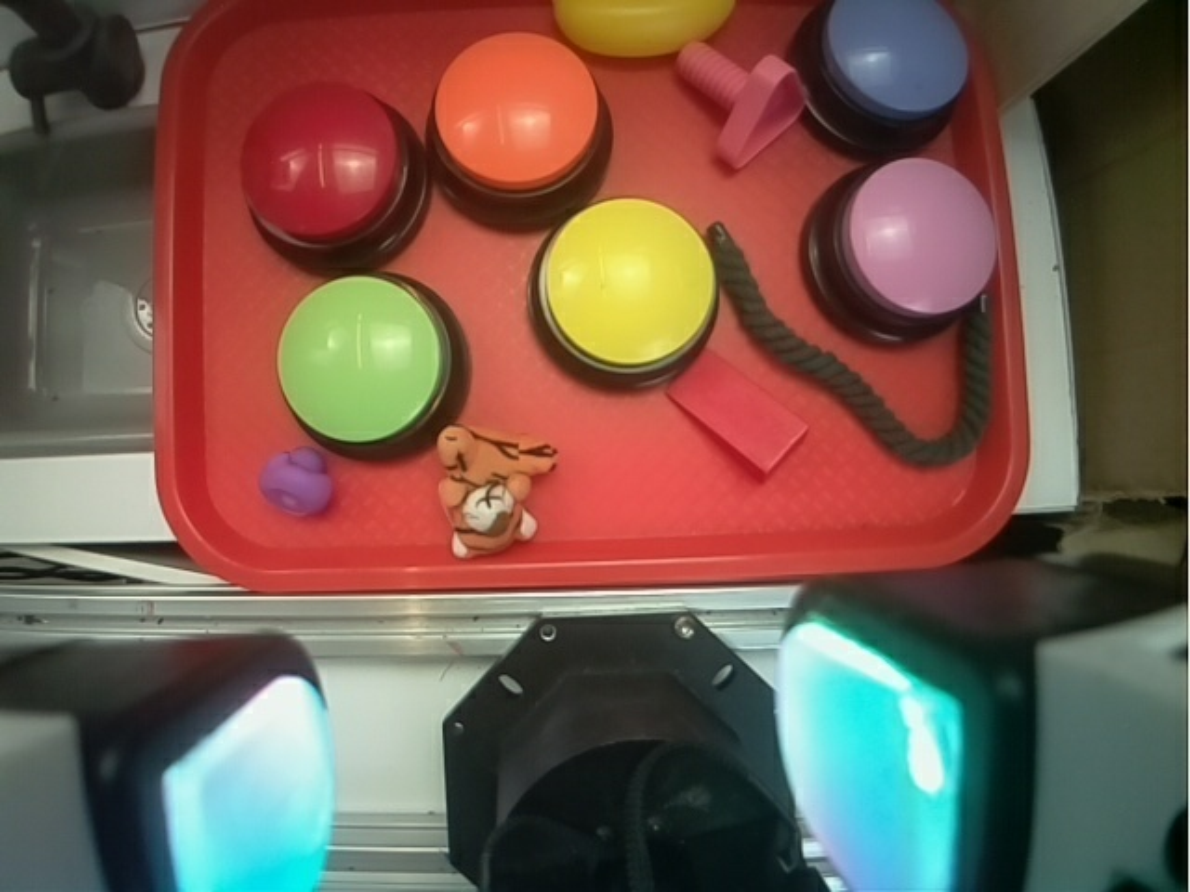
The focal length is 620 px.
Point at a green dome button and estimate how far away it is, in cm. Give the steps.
Location: (363, 359)
Edge pixels: (358, 275), (378, 458)
Size in the image = sqrt((378 - 358)^2 + (458 - 275)^2) = 184 px
True size ≈ 7.8 cm
Distance = focal length * true size / size in the image = 620 * 7.8 / 184 = 26.3 cm
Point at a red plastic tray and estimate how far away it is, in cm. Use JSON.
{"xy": [614, 547], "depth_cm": 28.0}
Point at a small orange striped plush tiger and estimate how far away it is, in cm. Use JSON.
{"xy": [488, 487], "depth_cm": 25.7}
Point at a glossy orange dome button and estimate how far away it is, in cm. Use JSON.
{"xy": [517, 116], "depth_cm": 26.1}
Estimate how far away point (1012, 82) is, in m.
0.29
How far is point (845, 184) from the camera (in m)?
0.28
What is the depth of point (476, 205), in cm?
28.2
